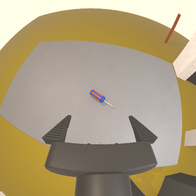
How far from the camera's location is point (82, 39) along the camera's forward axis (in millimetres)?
1560

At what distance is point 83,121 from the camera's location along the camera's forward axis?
268 millimetres

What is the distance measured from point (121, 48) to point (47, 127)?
462mm

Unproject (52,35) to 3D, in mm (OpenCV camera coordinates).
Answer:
(-1102, -1544, 1707)

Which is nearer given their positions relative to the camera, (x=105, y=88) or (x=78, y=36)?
(x=105, y=88)

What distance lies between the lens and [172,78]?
33.9 cm

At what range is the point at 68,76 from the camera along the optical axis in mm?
330

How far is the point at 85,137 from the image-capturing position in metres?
0.250

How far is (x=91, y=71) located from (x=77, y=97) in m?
0.118

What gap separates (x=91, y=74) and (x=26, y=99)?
28.2 centimetres

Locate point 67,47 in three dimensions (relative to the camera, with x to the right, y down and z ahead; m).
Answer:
(-0.150, -0.255, 0.402)

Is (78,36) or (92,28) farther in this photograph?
(92,28)

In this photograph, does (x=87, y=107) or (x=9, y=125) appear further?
(x=9, y=125)

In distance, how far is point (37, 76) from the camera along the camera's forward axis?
0.334 meters

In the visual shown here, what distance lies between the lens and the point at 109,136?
25.1 centimetres

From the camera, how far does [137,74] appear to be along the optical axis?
337 millimetres

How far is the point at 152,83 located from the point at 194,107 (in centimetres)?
170.6
